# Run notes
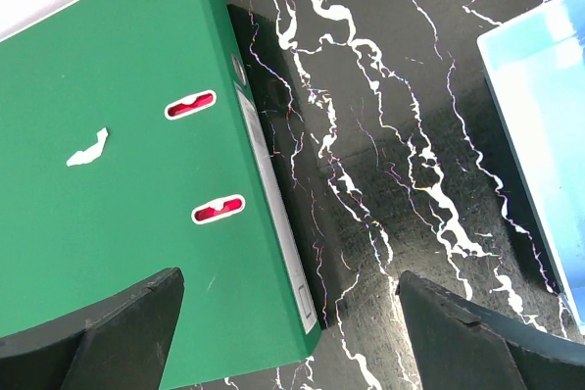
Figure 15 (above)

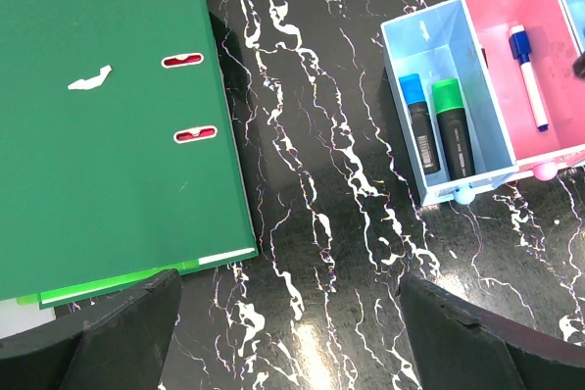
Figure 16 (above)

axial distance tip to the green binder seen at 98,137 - 22 cm
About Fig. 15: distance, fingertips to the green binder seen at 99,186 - 21 cm
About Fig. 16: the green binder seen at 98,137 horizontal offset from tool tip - Left 19 cm
